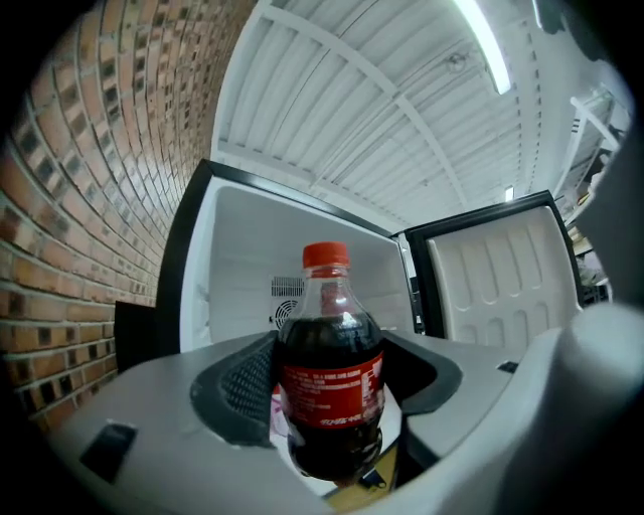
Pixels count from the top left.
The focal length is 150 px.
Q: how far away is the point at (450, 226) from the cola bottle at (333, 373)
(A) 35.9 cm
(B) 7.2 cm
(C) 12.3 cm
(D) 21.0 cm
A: (A)
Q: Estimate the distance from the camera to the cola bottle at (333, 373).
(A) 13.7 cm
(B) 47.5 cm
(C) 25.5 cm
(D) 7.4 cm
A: (D)
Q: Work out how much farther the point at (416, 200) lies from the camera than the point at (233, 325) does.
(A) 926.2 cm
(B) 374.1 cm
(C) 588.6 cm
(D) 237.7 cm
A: (D)
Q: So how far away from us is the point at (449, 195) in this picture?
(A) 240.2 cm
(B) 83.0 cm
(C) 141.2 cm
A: (A)
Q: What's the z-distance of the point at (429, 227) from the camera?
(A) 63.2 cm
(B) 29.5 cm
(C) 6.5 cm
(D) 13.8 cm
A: (B)
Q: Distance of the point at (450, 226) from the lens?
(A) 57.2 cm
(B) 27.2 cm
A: (B)
